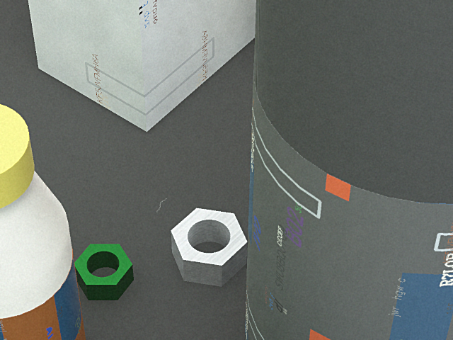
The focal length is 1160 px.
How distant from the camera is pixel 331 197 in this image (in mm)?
280

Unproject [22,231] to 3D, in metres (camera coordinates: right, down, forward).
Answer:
(-0.057, 0.017, 0.326)

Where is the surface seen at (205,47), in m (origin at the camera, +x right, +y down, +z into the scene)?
(-0.009, -0.053, 0.504)

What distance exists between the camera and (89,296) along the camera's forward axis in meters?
0.44

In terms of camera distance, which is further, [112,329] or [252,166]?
[112,329]

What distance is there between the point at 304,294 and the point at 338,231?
0.03 meters

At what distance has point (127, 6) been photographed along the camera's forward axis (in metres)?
0.45

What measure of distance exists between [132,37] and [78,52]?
4.1 cm

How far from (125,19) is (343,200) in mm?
202

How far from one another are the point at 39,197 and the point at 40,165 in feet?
0.51

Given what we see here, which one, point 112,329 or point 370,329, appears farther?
point 112,329

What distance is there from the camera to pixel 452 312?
11.90 inches

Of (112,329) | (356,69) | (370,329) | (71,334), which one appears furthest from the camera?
(112,329)

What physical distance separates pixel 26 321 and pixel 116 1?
156 millimetres

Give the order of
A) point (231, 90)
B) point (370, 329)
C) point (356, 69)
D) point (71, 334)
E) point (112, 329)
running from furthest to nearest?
point (231, 90)
point (112, 329)
point (71, 334)
point (370, 329)
point (356, 69)

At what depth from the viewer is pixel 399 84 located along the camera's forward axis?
0.24 metres

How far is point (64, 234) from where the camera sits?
34.2cm

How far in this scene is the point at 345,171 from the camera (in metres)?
0.27

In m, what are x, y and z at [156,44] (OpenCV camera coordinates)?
(-0.028, -0.050, 0.470)

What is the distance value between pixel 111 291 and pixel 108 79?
0.332 feet

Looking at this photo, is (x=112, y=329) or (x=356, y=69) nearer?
(x=356, y=69)

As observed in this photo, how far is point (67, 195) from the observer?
474 millimetres

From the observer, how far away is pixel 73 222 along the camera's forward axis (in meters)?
0.46
